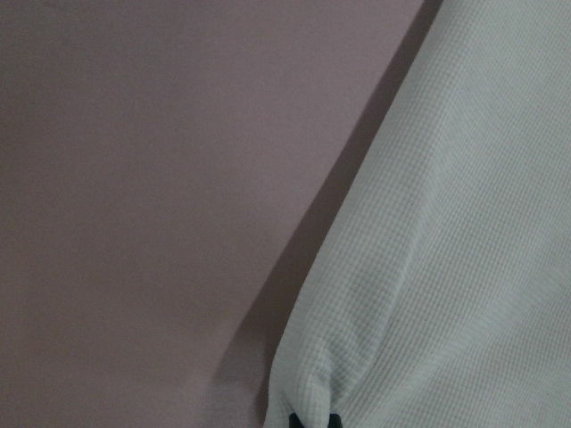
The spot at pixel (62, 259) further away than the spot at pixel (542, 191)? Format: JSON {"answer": false}
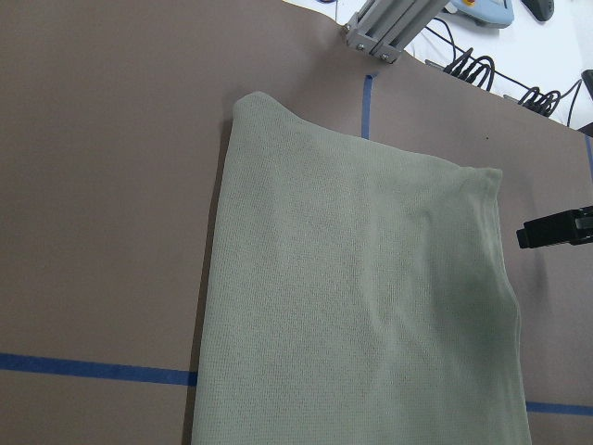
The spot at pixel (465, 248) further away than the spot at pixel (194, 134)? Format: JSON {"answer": true}
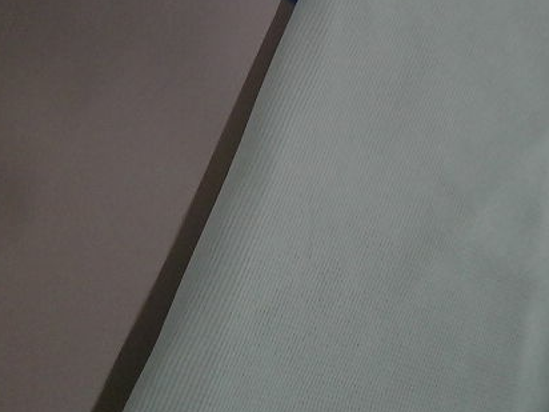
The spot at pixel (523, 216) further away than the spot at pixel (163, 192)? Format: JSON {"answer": true}
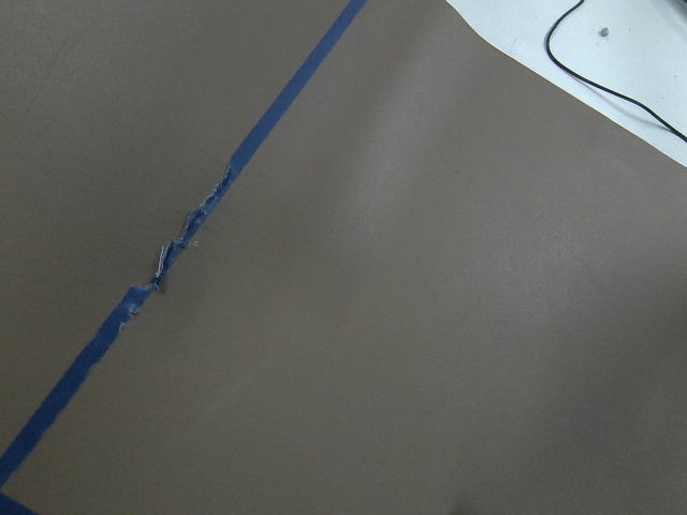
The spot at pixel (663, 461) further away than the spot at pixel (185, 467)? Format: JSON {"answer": true}
